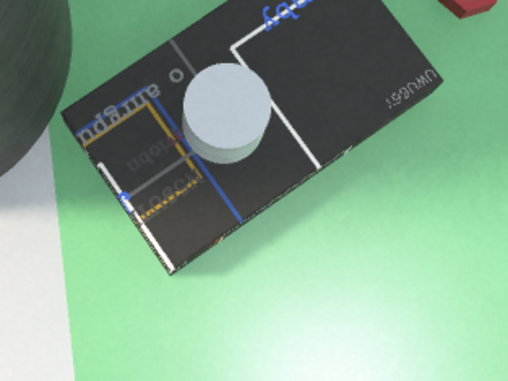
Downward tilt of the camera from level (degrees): 80
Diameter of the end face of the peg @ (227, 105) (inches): 0.7
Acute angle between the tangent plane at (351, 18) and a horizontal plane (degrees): 0
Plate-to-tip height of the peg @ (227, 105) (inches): 0.7
